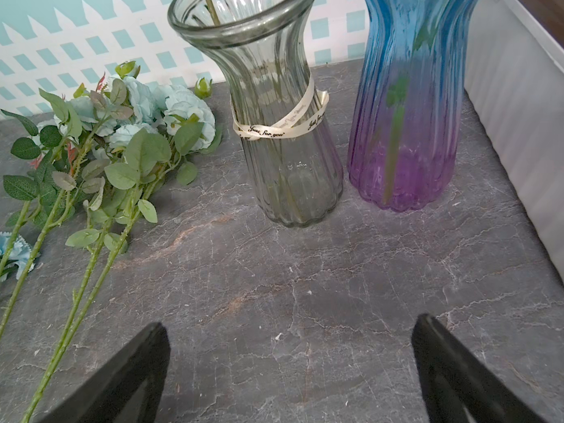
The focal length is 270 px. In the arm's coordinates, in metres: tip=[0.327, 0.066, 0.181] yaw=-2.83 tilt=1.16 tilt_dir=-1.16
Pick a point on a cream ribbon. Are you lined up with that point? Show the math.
Cream ribbon: at (282, 124)
Going straight down, the gripper lands at: (332, 392)
Offset right in the image ≈ -0.011 m
Offset up in the image ≈ 0.149 m
Image right, in the arm's axes = (cos(yaw), sin(yaw)) = (cos(-2.83), sin(-2.83)) = (-0.952, -0.307)
Image up, in the arm's axes = (-sin(yaw), cos(yaw)) = (0.307, -0.952)
Move = offset right · image right + offset up · image up = -0.011 · (-0.952, -0.307) + 0.149 · (0.307, -0.952) = (0.056, -0.138) m
Target = tip + move = (0.327, 0.066) + (0.056, -0.138) = (0.383, -0.072) m
Distance to move = √(0.056² + (-0.138)²) = 0.149 m
Lined up (within 0.02 m)? 0.149 ≥ 0.02, so no
